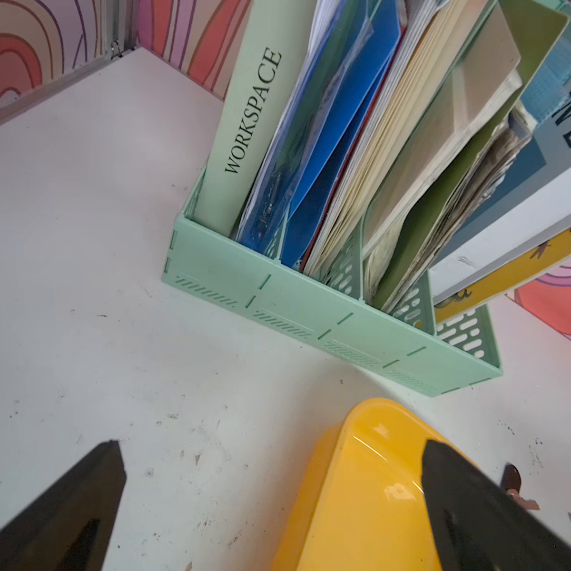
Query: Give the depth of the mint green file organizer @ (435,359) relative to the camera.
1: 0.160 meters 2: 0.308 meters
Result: 2
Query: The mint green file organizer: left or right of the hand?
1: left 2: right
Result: 2
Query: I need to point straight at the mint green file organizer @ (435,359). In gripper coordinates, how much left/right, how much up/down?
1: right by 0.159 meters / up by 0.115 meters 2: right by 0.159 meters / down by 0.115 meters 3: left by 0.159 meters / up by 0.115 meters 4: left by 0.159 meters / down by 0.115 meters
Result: 2
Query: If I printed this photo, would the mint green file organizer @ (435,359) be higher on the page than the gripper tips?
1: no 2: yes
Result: 2
